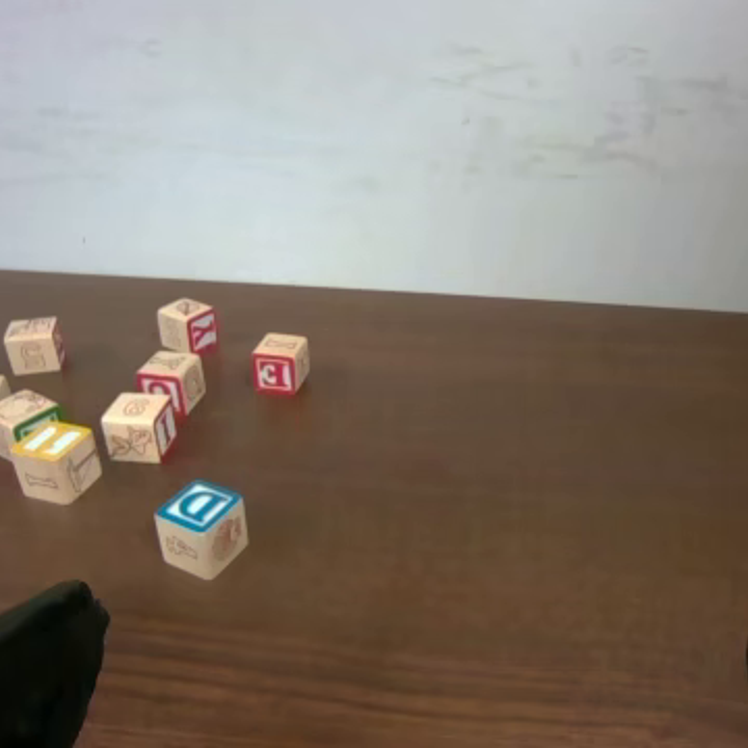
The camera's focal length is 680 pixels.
Is the breadth of the bottom block at pixel (x=200, y=520) smaller than 100 millimetres?

yes

Which of these is closer to the viewer: the top block at pixel (x=34, y=341) or the bottom block at pixel (x=200, y=520)?

the bottom block

What distance is there between the bottom block at pixel (x=200, y=520) and the top block at pixel (x=34, y=341), in millimeters?

246 millimetres

